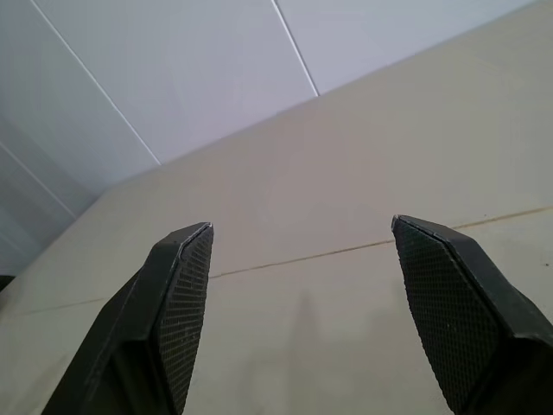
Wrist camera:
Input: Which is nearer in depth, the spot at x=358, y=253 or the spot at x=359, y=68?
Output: The spot at x=358, y=253
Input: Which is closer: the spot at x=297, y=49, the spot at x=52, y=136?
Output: The spot at x=297, y=49
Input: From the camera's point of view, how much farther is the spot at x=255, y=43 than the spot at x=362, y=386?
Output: 43.8 cm
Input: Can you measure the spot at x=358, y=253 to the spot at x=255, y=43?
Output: 49.2 cm
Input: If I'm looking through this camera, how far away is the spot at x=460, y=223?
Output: 24.1 cm
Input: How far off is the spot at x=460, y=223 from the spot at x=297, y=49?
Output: 47.0 cm
